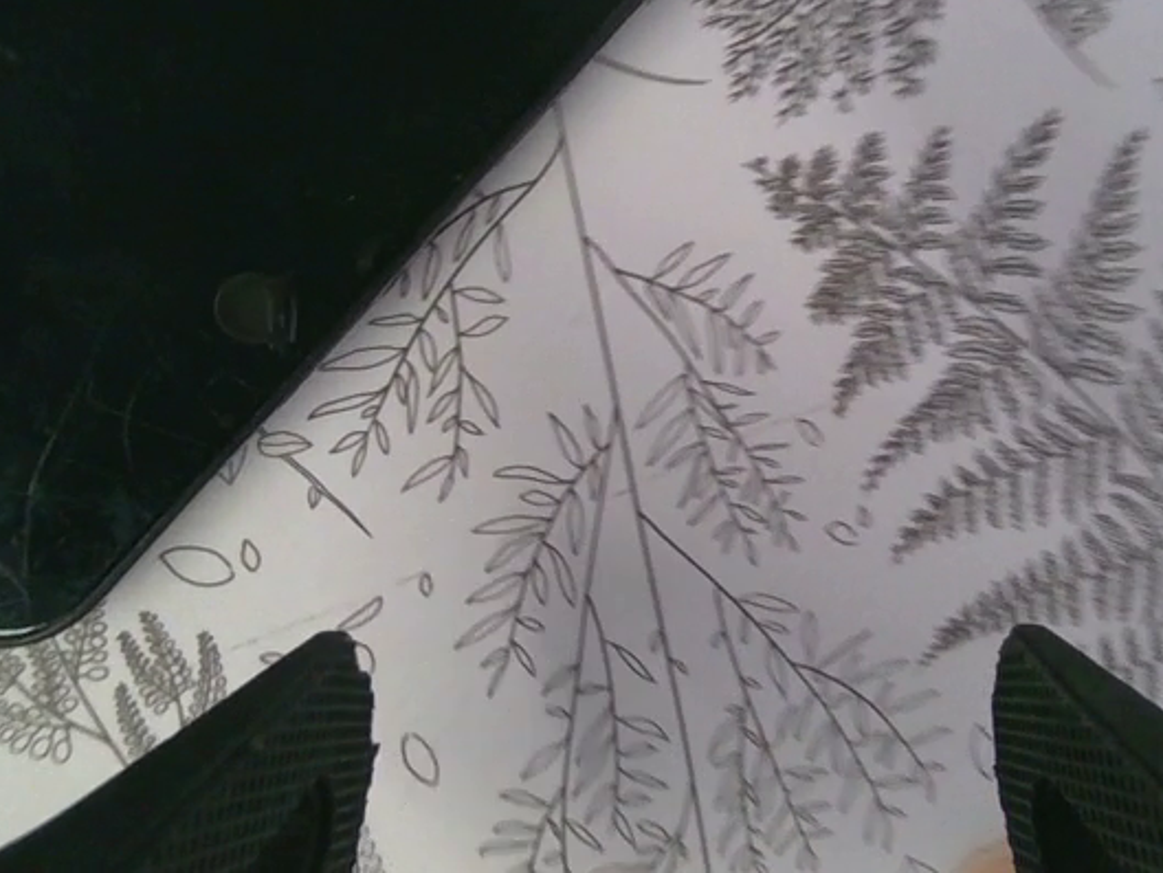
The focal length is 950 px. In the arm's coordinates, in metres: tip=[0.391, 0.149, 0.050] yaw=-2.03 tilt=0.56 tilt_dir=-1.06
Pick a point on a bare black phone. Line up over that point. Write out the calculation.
Bare black phone: at (152, 49)
Going straight down, the gripper lands at: (598, 595)
Offset right in the image ≈ -0.055 m
Offset up in the image ≈ 0.071 m
Image right, in the arm's axes = (cos(yaw), sin(yaw)) = (cos(-2.03), sin(-2.03)) = (-0.443, -0.896)
Image up, in the arm's axes = (-sin(yaw), cos(yaw)) = (0.896, -0.443)
Move = offset right × image right + offset up × image up = -0.055 × (-0.443, -0.896) + 0.071 × (0.896, -0.443) = (0.088, 0.018) m
New position = tip + move = (0.391, 0.149) + (0.088, 0.018) = (0.479, 0.167) m
Distance to move = √(0.088² + 0.018²) = 0.090 m
Lined up before moving (within 0.02 m)? 0.090 ≥ 0.02, so no
